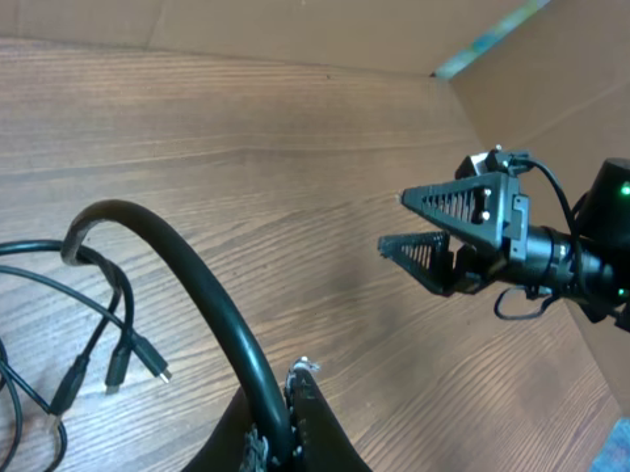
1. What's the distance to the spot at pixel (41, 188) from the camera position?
0.392 m.
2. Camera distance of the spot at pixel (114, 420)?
0.357 m.
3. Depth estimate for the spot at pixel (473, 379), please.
0.666 m.
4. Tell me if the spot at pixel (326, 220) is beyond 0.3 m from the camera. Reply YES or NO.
YES.
